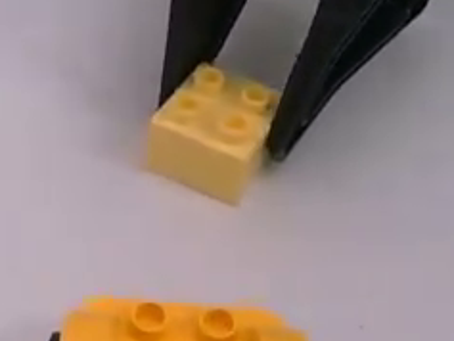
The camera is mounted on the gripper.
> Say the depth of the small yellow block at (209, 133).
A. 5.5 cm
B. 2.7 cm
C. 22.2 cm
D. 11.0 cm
C
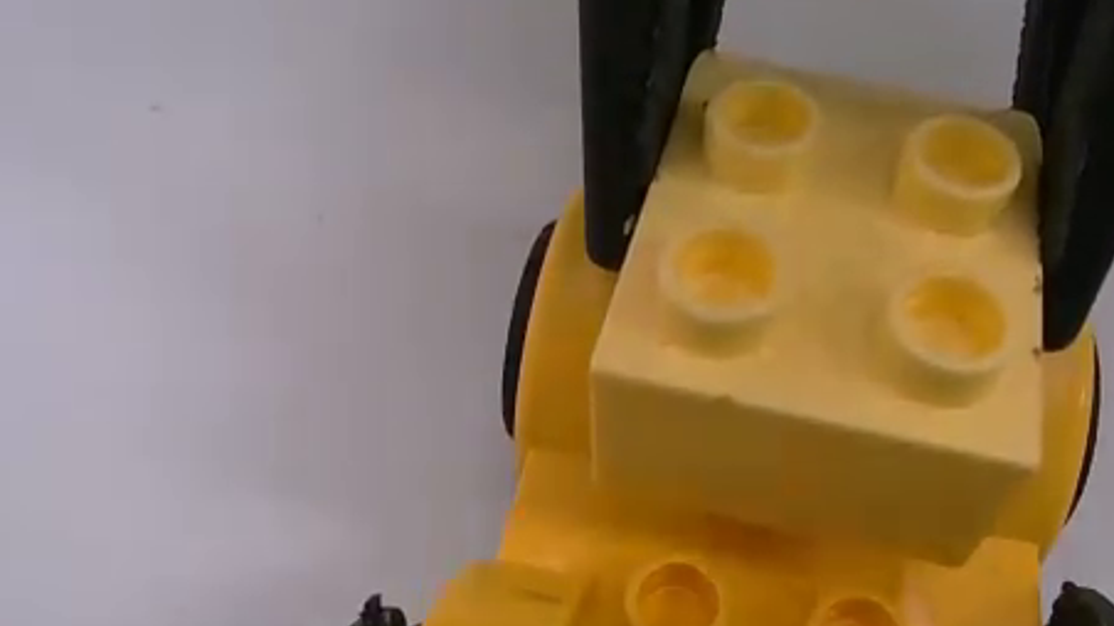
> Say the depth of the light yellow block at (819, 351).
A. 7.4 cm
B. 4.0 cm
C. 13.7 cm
A
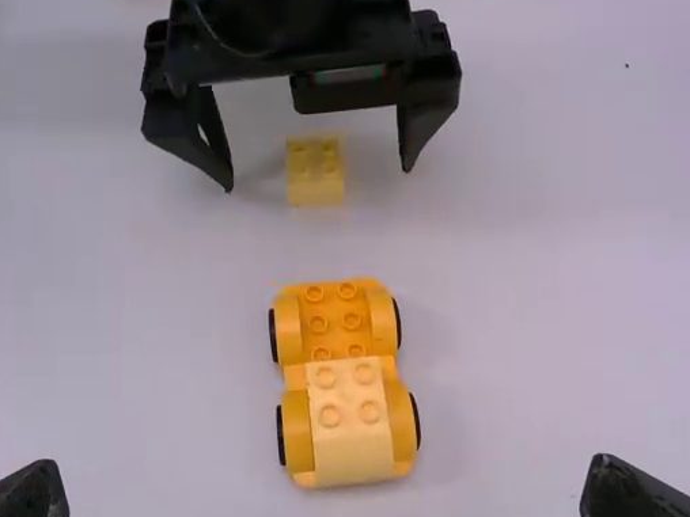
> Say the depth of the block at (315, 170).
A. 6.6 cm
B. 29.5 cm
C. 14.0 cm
B
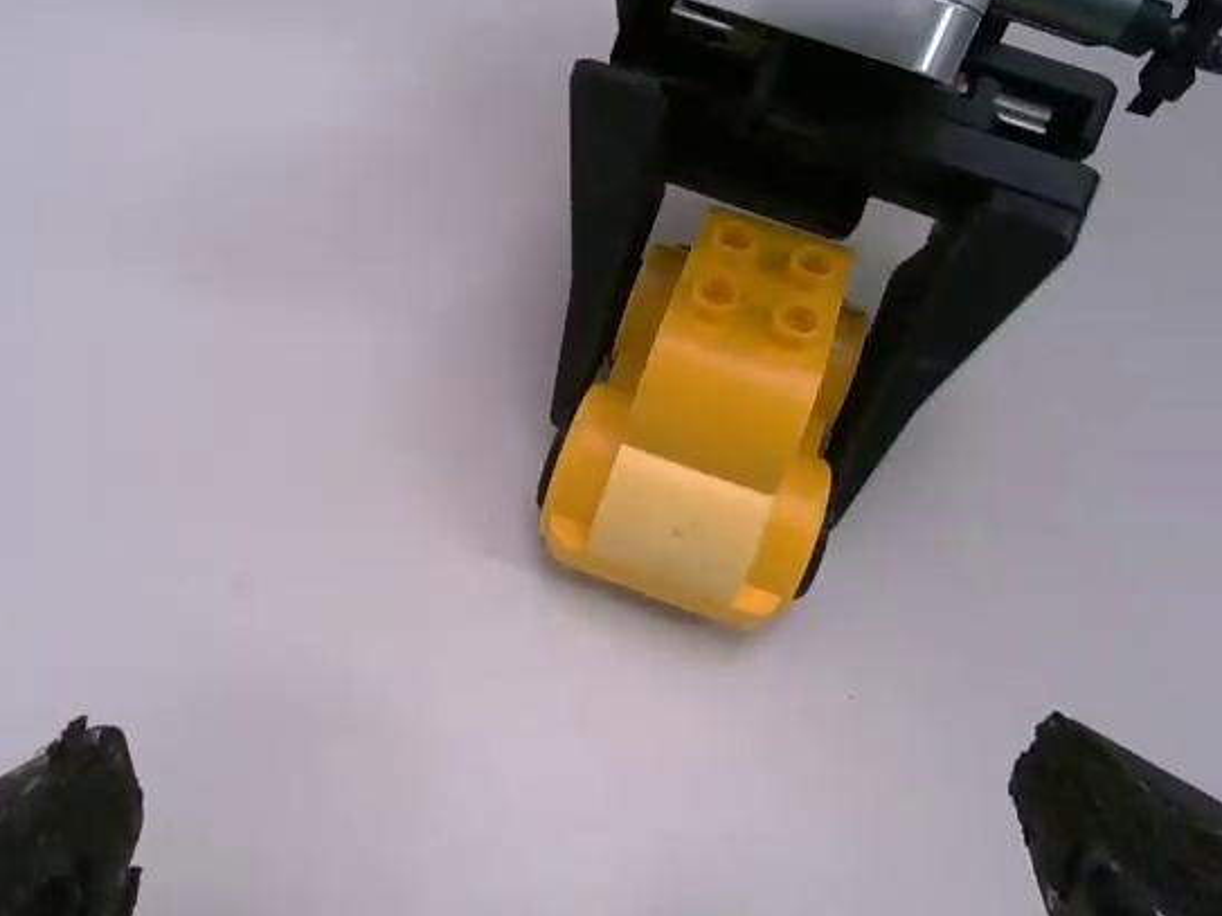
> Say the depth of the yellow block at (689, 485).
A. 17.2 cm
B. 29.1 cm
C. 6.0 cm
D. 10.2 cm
A
